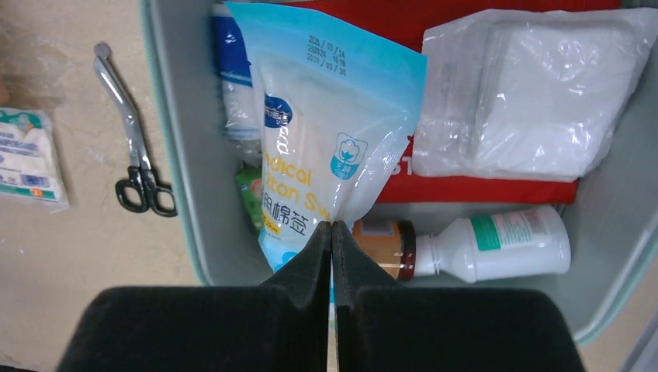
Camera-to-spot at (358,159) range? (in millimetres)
I'd estimate 123 millimeters.
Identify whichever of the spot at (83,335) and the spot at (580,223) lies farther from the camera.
The spot at (580,223) is the farther one.
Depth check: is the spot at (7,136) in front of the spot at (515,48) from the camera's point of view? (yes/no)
No
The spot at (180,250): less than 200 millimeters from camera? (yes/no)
No
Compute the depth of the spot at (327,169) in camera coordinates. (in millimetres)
131 millimeters.
